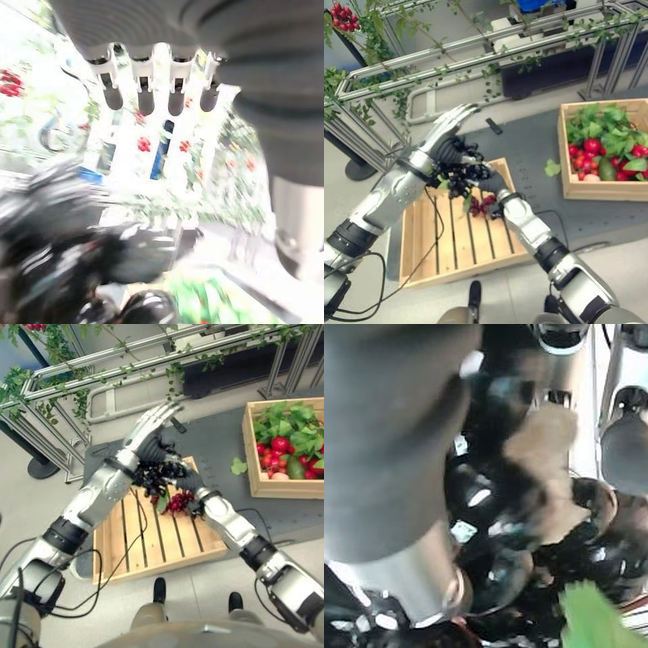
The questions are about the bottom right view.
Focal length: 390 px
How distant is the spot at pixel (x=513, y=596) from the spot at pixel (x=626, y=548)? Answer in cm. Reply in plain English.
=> Straight-line distance, the spot at pixel (x=626, y=548) to the spot at pixel (x=513, y=596): 4.5cm.
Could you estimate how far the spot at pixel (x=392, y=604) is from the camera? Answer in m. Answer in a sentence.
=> The distance from the camera to the spot at pixel (x=392, y=604) is 0.100m.
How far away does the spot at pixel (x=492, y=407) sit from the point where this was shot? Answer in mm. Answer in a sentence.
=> The depth of the spot at pixel (x=492, y=407) is 119mm.
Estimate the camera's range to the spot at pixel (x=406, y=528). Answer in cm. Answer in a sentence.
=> The estimated depth of the spot at pixel (x=406, y=528) from the camera is 7.8cm.
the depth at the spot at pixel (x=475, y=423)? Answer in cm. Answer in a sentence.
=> The distance from the camera to the spot at pixel (x=475, y=423) is 11.8cm.
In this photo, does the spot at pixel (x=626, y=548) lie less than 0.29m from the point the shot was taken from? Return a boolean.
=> true
